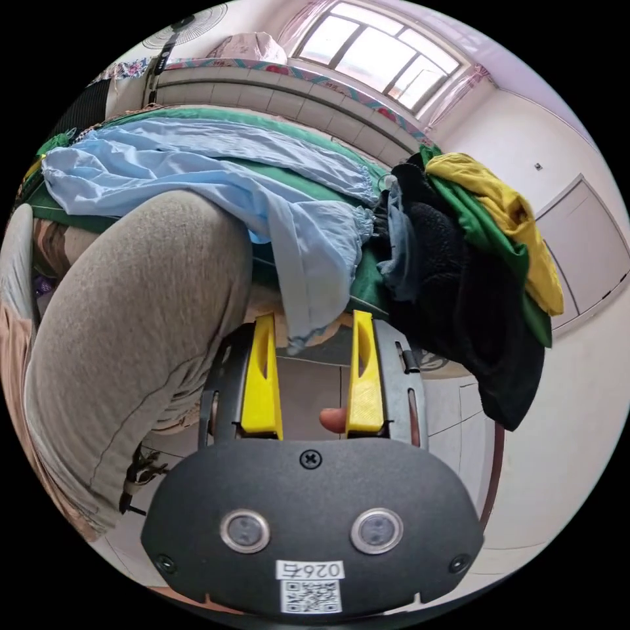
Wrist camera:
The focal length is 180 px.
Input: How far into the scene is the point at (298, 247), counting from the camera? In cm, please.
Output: 20.7
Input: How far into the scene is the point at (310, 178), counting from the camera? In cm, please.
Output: 49.7
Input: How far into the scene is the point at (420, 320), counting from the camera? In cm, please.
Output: 34.1
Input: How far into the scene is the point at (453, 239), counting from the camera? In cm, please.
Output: 22.2
